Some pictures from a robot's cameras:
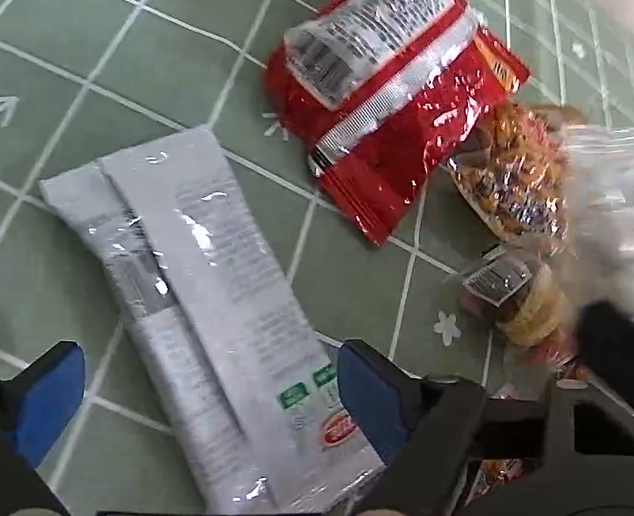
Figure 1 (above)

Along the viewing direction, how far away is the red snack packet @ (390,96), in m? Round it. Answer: It's 0.22 meters away.
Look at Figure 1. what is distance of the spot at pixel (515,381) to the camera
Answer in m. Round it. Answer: It's about 0.25 meters away.
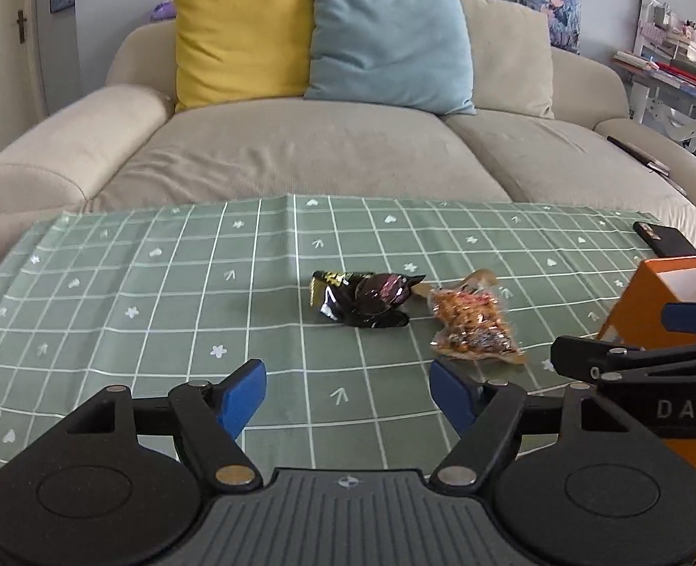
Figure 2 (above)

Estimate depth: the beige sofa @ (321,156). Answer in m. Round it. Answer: About 0.60 meters.
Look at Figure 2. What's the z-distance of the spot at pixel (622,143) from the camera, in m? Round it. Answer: Somewhere near 0.91 meters.
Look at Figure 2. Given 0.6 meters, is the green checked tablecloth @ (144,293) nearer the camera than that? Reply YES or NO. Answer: YES.
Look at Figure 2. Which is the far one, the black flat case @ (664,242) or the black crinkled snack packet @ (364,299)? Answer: I think the black flat case.
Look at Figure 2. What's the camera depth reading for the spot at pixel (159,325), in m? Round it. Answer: About 0.31 meters.
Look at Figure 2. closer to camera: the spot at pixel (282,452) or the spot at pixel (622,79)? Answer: The spot at pixel (282,452) is closer to the camera.
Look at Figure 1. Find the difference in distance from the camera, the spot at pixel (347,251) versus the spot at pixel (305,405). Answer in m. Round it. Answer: About 0.04 meters.
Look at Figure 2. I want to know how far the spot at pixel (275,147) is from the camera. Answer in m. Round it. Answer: Depth: 0.62 meters.
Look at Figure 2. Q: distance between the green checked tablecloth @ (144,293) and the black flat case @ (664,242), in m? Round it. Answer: Roughly 0.77 meters in a straight line.
